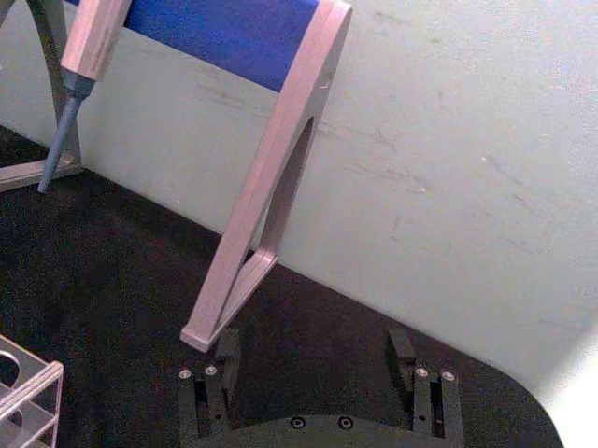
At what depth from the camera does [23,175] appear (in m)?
0.397

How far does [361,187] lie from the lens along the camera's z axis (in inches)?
15.73

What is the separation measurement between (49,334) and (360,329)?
27.9 centimetres

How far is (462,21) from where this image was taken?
32.4 centimetres

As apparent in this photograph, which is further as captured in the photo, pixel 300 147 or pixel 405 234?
pixel 405 234

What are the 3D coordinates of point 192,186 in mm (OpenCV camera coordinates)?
(-130, -47, 457)

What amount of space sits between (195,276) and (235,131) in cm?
16.9

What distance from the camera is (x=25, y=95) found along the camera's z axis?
0.482 meters

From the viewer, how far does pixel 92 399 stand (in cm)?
23.5

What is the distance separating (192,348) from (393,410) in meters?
0.177

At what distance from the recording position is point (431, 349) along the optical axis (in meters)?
0.404

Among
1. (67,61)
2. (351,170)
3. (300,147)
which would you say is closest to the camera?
(67,61)

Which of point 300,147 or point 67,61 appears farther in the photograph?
point 300,147

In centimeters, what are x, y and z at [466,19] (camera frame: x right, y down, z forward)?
(15.0, -18.2, 32.2)

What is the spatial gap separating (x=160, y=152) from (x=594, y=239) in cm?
48.2

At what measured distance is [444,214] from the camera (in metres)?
0.386

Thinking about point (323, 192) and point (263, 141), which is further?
point (323, 192)

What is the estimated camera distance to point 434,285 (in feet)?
1.359

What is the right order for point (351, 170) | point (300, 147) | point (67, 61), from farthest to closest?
point (351, 170) → point (300, 147) → point (67, 61)

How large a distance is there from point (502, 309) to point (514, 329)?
0.028 meters

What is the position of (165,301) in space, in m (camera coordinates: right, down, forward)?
(-0.117, 0.069, 0.329)

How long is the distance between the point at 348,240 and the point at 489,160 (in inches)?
6.51

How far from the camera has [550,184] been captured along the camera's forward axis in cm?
35.1
